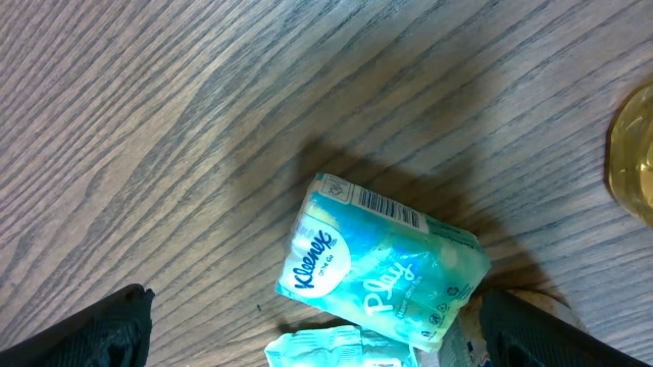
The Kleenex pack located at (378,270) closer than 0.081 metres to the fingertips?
yes
